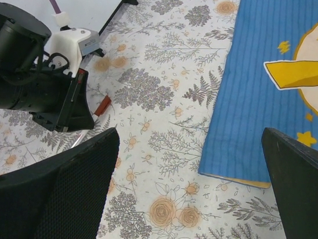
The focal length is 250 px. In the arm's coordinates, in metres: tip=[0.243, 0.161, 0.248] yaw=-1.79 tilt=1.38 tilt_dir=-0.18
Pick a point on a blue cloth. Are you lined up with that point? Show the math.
Blue cloth: pixel (292, 29)
Going straight down, the gripper lands at: (231, 195)
Gap right in the image ≈ 0.132 m
Gap up in the image ≈ 0.279 m
Image right, in the arm's axes = (cos(yaw), sin(yaw)) = (cos(-1.79), sin(-1.79)) = (-0.217, -0.976)
Image up, in the arm's axes = (-sin(yaw), cos(yaw)) = (0.976, -0.217)
Move = gap right * image right + gap up * image up = 0.132 * (-0.217, -0.976) + 0.279 * (0.976, -0.217) = (0.244, -0.189) m
New position = tip + move = (0.243, 0.161) + (0.244, -0.189) = (0.487, -0.028) m
Distance to move = sqrt(0.244^2 + (-0.189)^2) = 0.309 m
Lined up (within 0.02 m)? 0.309 >= 0.02, so no
